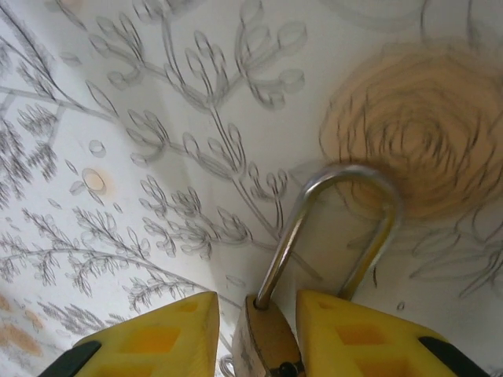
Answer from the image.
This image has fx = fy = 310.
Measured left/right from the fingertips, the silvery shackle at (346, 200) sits 21mm right.
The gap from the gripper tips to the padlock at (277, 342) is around 13mm.
